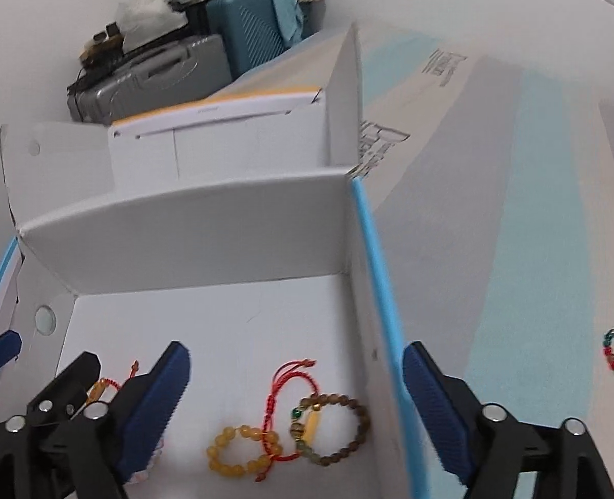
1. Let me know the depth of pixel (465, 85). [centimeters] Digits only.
67
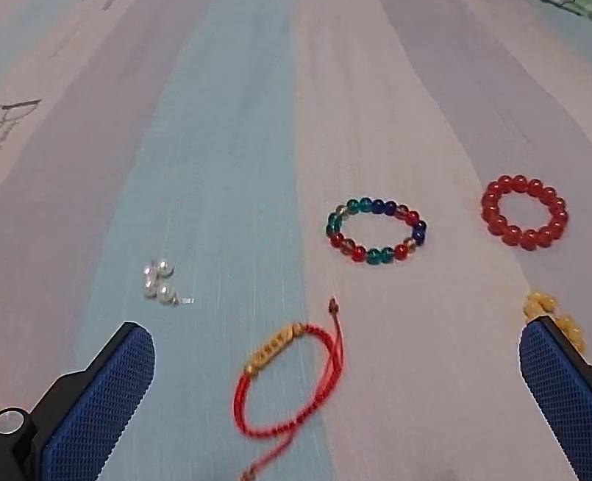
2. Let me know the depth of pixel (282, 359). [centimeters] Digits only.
25
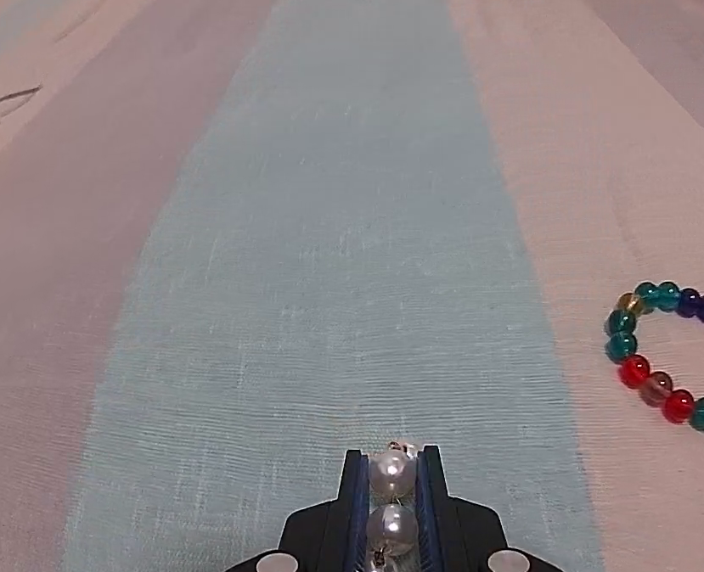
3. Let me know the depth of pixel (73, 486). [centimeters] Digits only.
13
